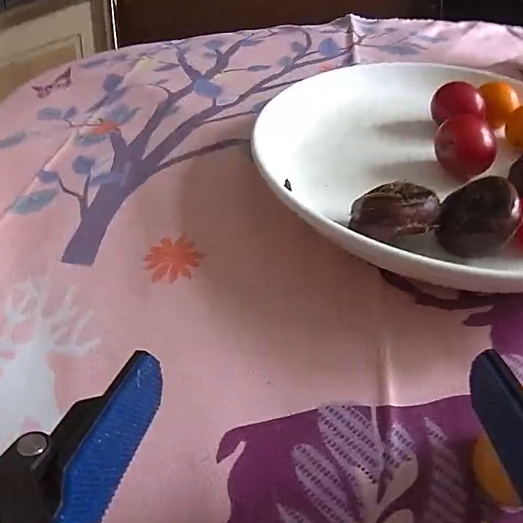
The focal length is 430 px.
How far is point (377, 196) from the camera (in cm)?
19.5
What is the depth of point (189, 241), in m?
0.23
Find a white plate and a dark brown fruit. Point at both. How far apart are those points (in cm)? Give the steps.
White plate: pixel (349, 130), depth ≈ 30.1 cm
Dark brown fruit: pixel (389, 212), depth ≈ 18.8 cm
Difference across the image ≈ 6.8 cm
Depth difference = 30.1 - 18.8 = 11.3 cm
Straight-line distance = √(difference across the image² + depth difference²) = √(6.8² + 11.3²) = 13.2 cm
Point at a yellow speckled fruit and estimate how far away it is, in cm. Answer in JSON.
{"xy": [493, 480], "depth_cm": 12.2}
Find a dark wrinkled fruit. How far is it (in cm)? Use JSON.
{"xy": [482, 215], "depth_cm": 18.8}
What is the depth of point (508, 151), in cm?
28.6
